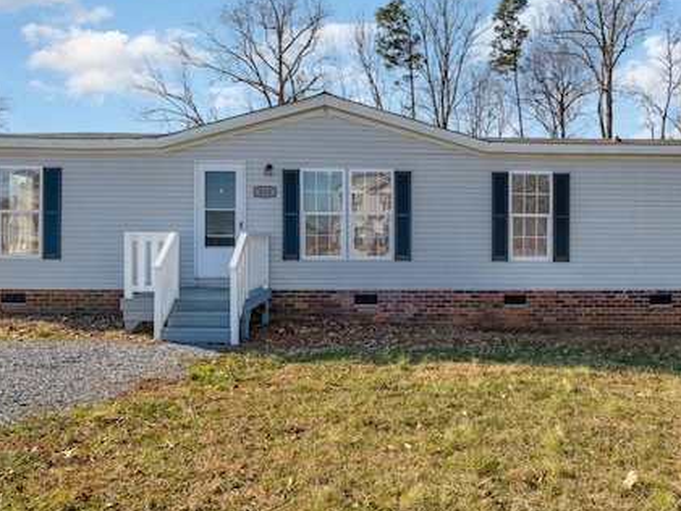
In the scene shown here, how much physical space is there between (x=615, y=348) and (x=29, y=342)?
7.72 m

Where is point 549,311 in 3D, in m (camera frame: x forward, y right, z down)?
(9.67, 3.45, 0.92)

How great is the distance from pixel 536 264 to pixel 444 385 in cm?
450

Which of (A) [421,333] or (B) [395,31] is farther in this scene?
(B) [395,31]

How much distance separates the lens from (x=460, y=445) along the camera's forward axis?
414 cm

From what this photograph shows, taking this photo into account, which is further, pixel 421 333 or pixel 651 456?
pixel 421 333

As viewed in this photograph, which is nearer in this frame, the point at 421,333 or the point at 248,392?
the point at 248,392

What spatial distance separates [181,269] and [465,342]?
15.2 feet

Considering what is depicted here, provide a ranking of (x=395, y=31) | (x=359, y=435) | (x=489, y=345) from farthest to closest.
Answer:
(x=395, y=31)
(x=489, y=345)
(x=359, y=435)

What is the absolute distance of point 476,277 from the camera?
970cm

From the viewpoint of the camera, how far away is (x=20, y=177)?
10077 millimetres

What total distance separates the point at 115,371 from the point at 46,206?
4672 mm

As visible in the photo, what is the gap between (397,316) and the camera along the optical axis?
9.76m

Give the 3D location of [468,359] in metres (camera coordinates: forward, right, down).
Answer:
(7.26, 1.57, 1.28)

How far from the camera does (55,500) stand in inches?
134

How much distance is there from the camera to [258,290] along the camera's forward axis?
925cm

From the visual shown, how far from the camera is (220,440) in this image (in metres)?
4.34

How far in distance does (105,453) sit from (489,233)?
22.9 feet

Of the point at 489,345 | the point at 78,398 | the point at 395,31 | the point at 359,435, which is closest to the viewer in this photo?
the point at 359,435

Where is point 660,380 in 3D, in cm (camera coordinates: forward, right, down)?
(618, 344, 135)

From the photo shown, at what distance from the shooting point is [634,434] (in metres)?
4.33

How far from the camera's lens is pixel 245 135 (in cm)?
981

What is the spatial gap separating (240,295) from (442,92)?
21.0 meters
